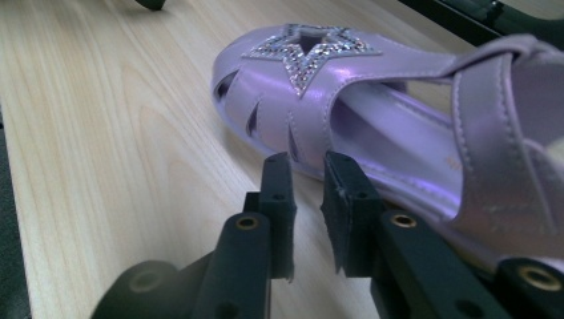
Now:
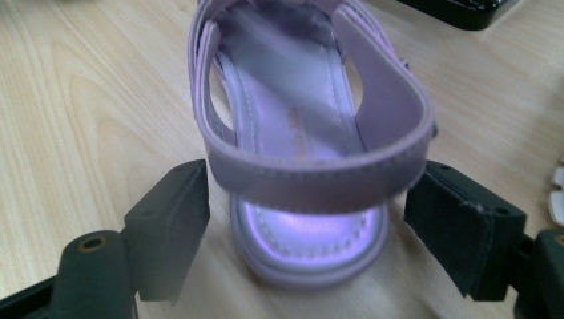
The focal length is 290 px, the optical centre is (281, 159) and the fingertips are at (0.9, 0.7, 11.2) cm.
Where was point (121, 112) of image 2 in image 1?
[191, 154]
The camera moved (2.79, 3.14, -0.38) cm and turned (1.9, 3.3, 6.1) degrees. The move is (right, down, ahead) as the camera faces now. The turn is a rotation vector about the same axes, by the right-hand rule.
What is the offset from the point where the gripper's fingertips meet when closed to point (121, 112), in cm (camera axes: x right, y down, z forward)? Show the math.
Same point in image 1: (191, 154)
Lens distortion: small
With the camera's turn undone = (191, 154) rotated by (-1.9, -3.3, -6.1) degrees = (173, 174)
Parallax in y = 174 - 112 = 62 px
Pixels from centre = 174 - 159 = 15 px
Depth = (focal length * move down - pixels from centre * move ahead) / parallax = (290 * 3.14 - 15 * (-0.38)) / 62 = (910.6 - (-5.7)) / 62 = 916.3 / 62 = 14.8 cm
Right of the camera = (x - centre x) * depth / focal length = (121 - 281) * 14.8 / 290 = -8.2 cm
Down from the camera = (y - centre y) * depth / focal length = (112 - 159) * 14.8 / 290 = -2.4 cm
Offset = (right, down, depth) - fingertips = (-8.2, -2.4, 14.8) - (0.9, 0.7, 11.2) = (-9.1, -3.1, 3.6) cm
Between the fingers? no
